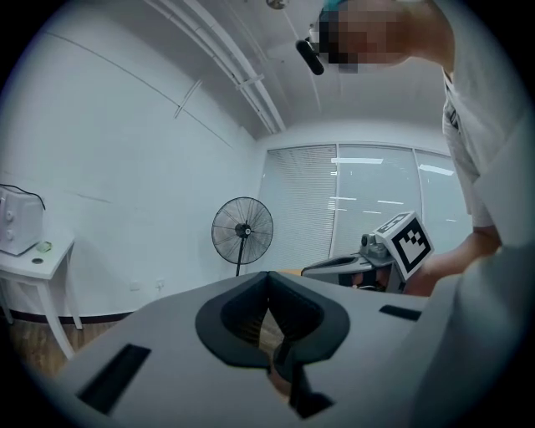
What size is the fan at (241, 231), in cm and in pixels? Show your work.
True size ≈ 79.0 cm
Endpoints: (217, 251), (268, 210)
Size in pixels = √((268 − 217)² + (251 − 210)²) = 65 px
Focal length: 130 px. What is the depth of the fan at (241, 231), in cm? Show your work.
Depth = focal length × true size ÷ size in pixels = 130 × 79.0 ÷ 65 = 158.0 cm
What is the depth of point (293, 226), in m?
1.69
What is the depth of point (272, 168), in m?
2.00
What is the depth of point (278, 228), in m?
1.78
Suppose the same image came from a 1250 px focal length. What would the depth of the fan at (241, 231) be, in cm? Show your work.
Depth = focal length × true size ÷ size in pixels = 1250 × 79.0 ÷ 65 = 1519.2 cm
